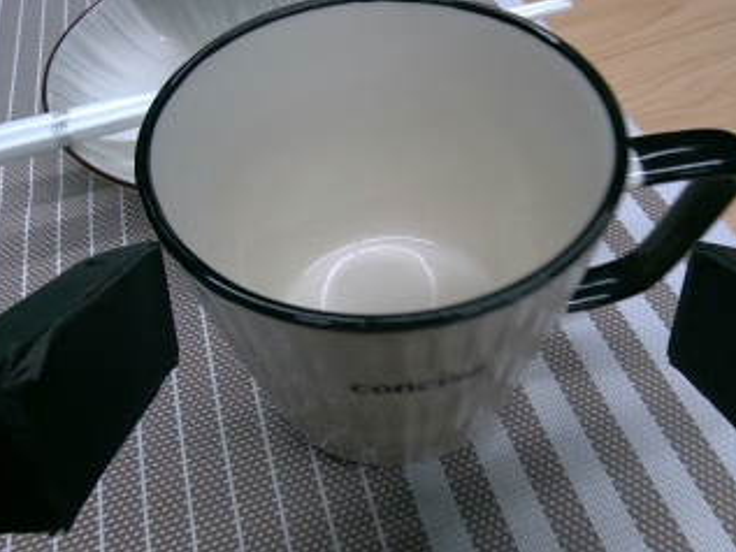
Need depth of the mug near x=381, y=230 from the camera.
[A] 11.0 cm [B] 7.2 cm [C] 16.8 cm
[C] 16.8 cm
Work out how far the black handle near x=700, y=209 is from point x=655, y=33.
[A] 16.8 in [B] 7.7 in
[B] 7.7 in
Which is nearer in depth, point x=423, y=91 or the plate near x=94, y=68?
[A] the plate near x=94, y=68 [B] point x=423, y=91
[B] point x=423, y=91
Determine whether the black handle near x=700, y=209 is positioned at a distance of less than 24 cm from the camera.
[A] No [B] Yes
[B] Yes
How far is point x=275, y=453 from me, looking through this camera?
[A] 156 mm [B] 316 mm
[A] 156 mm
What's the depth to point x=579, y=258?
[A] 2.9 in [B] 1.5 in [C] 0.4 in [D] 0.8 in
[A] 2.9 in
